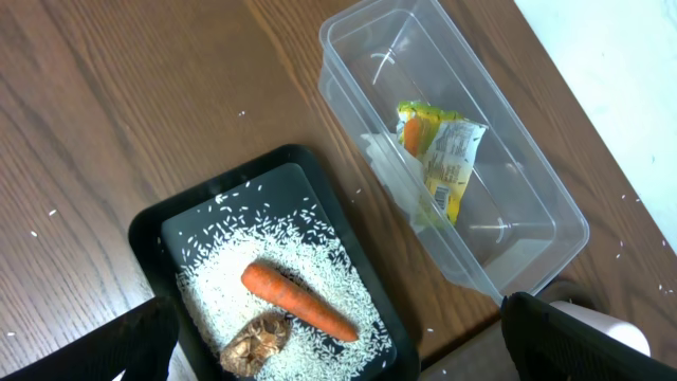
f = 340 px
To center on the carrot seen at 264,282, the arm must translate left.
From the end effector fingertips to the black tray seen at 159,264 it is thirty centimetres.
The approach depth from the fingertips to the carrot seen at 264,282 is about nineteen centimetres.
